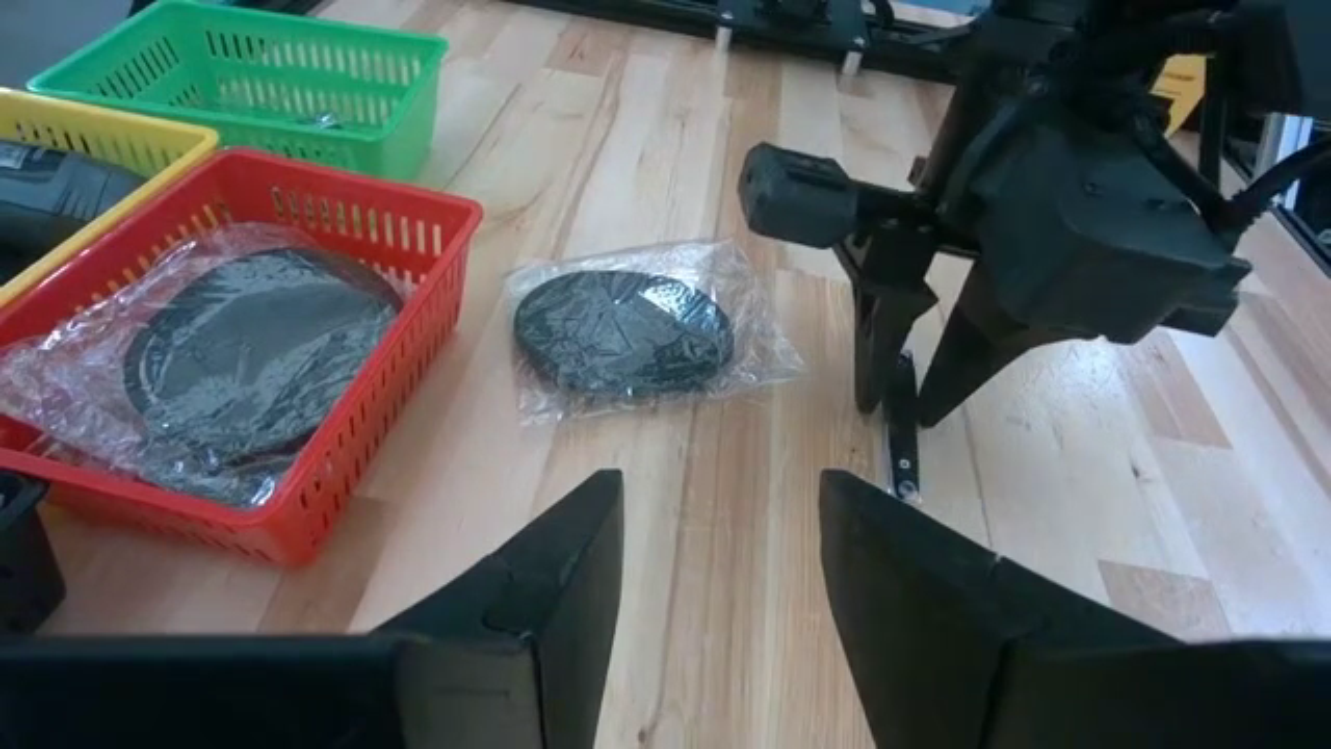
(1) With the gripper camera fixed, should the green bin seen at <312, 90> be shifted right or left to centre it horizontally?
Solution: right
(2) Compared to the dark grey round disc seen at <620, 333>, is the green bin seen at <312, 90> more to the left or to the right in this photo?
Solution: left
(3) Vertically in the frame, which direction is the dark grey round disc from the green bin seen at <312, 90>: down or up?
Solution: down
